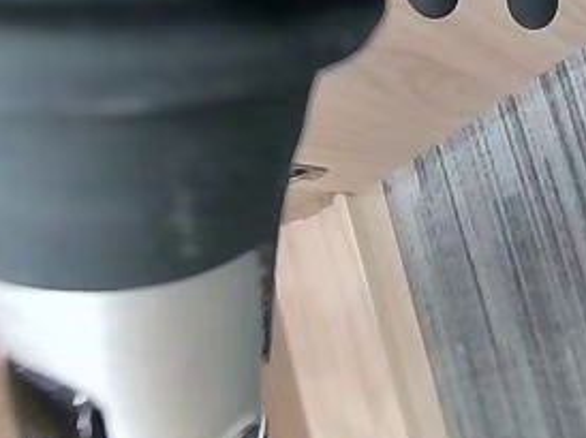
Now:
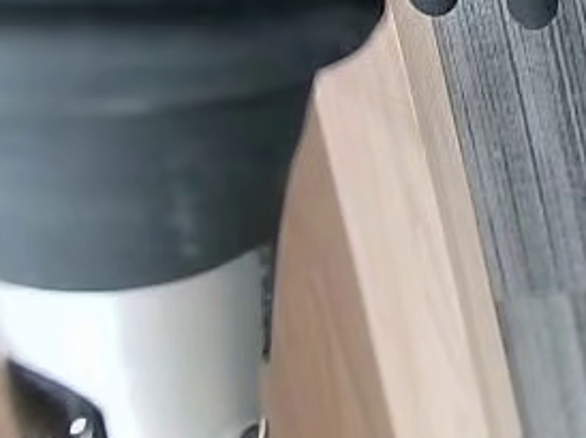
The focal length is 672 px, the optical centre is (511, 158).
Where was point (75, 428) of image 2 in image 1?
on the gripper
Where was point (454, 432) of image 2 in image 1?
out of view
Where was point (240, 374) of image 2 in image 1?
on the gripper
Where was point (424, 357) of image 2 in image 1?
out of view
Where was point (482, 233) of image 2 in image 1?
[450, 426]
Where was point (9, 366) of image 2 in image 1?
on the gripper
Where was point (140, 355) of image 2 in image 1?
on the gripper
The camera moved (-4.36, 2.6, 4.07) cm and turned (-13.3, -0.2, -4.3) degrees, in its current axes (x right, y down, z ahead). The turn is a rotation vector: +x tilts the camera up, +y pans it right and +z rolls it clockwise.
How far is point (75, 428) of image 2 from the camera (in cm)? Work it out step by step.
Same point in image 1: it moves with the camera, so can't triangulate
Depth ≈ 6.5 cm
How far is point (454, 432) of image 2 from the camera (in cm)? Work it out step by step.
Same point in image 1: out of view, so can't triangulate
Depth ≈ 66.4 cm
